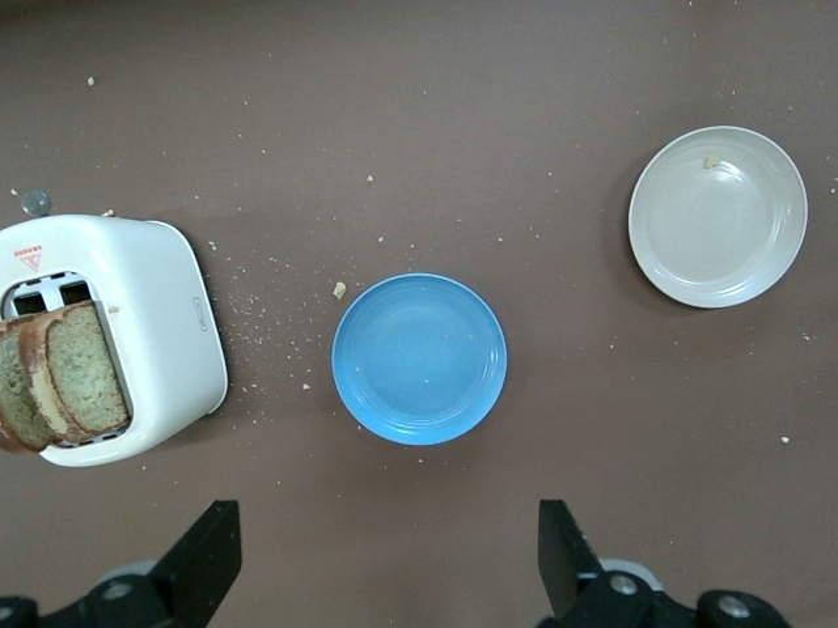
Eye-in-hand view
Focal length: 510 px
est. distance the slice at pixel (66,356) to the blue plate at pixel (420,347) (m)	0.339
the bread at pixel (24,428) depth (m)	0.391
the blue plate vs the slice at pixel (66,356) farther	blue plate
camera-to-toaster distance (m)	0.452
